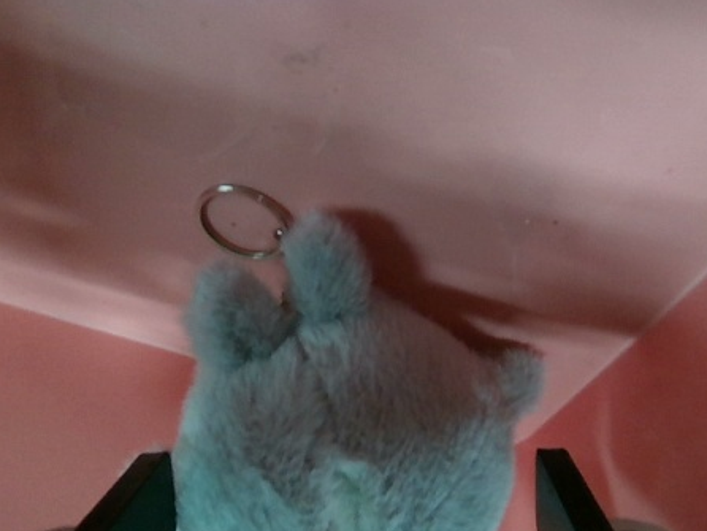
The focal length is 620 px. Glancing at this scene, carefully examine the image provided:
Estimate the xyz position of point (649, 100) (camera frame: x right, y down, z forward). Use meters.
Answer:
(0.057, -0.032, 0.113)

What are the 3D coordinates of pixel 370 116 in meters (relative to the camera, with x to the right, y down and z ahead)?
(0.004, -0.032, 0.128)

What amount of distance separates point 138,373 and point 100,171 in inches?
3.27

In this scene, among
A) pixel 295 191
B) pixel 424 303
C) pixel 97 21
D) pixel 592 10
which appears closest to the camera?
pixel 592 10

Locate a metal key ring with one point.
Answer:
[244, 219]

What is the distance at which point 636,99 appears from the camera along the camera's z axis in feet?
0.370

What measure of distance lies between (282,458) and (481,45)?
9.4cm

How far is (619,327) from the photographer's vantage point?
0.166m

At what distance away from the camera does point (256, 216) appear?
0.159 m

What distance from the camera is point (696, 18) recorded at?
99 mm

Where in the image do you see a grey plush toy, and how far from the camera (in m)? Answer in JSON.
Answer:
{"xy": [343, 457], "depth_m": 0.133}

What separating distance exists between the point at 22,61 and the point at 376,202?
0.084 meters

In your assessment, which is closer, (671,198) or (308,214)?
(671,198)

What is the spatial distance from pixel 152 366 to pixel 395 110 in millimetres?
136

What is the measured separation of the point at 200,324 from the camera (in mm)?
146

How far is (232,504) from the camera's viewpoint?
13.6 centimetres

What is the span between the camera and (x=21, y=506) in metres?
0.186

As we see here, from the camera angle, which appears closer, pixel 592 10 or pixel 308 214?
pixel 592 10

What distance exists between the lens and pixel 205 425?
0.144 m
